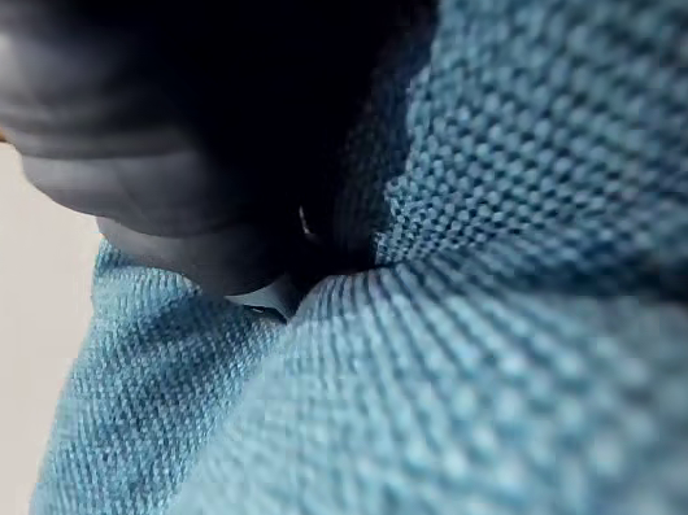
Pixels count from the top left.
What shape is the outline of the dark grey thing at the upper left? Stepped and rounded, narrowing downwards
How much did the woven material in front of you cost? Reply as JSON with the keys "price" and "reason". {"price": null, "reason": "I can't tell what it cost from the image; no price is visible."}
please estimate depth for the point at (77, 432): 7.4 centimeters
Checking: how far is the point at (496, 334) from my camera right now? 4.6 centimeters
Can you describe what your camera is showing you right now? I'm looking very closely at a light blue, coarsely woven fabric that is creased and folded. A dark grey, ridged object, possibly part of my gripper, comes in from the upper left and presses against it, with deep shadow beside it. A plain pale surface shows along the left edge.
